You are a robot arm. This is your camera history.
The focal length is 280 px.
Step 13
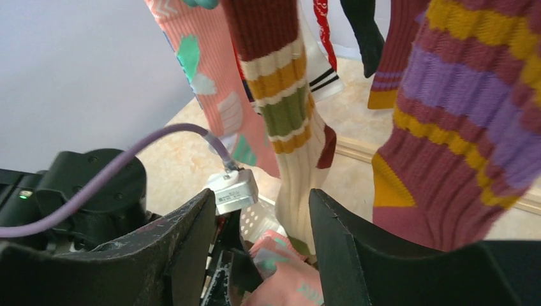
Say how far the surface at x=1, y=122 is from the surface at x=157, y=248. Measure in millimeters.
About 721 millimeters, straight-line.

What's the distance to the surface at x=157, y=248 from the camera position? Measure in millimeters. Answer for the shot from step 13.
That's 72 millimeters.

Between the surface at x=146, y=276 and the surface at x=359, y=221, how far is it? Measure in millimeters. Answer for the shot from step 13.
That's roughly 69 millimeters.

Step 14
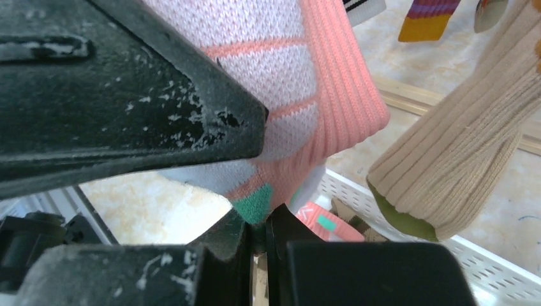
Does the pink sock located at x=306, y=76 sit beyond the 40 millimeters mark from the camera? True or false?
true

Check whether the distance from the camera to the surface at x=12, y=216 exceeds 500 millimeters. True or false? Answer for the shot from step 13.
false

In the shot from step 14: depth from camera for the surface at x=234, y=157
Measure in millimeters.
Maybe 59 millimeters.

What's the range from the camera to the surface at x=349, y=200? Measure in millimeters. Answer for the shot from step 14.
Approximately 328 millimeters.

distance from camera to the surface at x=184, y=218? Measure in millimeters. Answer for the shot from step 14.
425 millimeters, roughly.

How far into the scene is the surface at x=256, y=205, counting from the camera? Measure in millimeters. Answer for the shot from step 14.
94 millimeters.

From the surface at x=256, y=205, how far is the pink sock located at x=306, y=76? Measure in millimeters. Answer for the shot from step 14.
That's roughly 45 millimeters.

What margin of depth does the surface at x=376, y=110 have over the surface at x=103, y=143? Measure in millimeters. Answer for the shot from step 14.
The surface at x=376, y=110 is 58 millimeters farther back.

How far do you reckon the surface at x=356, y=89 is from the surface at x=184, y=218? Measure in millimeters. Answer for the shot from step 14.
About 383 millimeters, straight-line.

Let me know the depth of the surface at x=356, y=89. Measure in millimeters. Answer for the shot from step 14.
Estimated at 101 millimeters.

